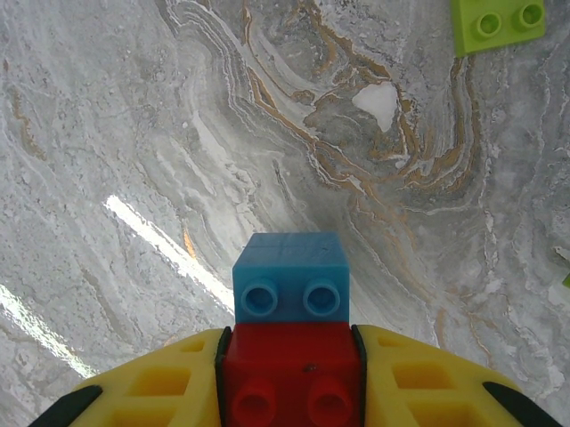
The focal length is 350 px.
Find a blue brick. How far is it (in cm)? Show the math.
Pixel: (291, 276)
Endpoints: (233, 277), (348, 277)
Size in the image = 348 − 233 = 115 px
Real size ≈ 3.0 cm
Distance from the camera = focal length × real size ÷ size in the image = 350 × 3.0 ÷ 115 = 9.1 cm
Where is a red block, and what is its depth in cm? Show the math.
Pixel: (291, 374)
Endpoints: (223, 374), (360, 374)
Size in the image = 360 − 223 = 137 px
Real size ≈ 2.9 cm
Distance from the camera = focal length × real size ÷ size in the image = 350 × 2.9 ÷ 137 = 7.4 cm
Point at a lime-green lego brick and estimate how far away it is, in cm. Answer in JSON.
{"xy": [485, 24], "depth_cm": 14.0}
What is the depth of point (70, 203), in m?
0.173
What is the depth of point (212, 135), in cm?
16.3
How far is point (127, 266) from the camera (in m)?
0.177
